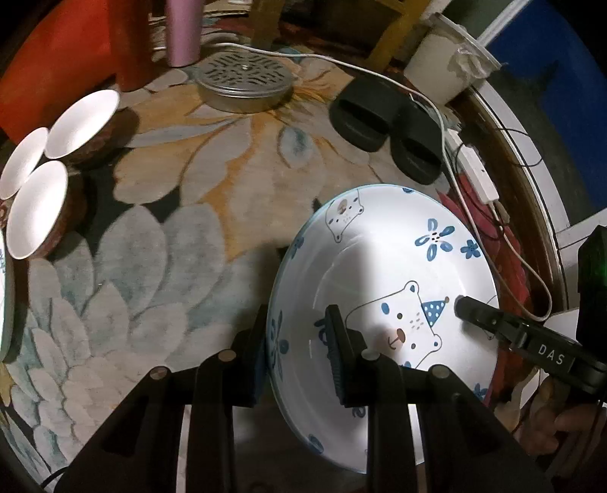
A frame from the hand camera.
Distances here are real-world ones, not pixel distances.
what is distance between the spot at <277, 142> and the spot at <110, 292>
24.5 cm.

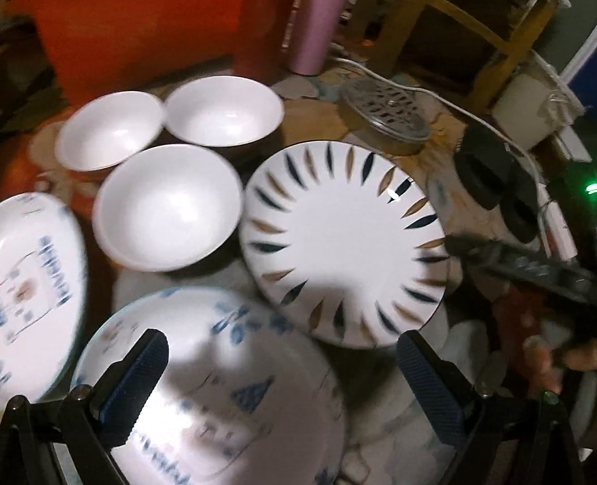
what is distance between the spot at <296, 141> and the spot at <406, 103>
19.2 cm.

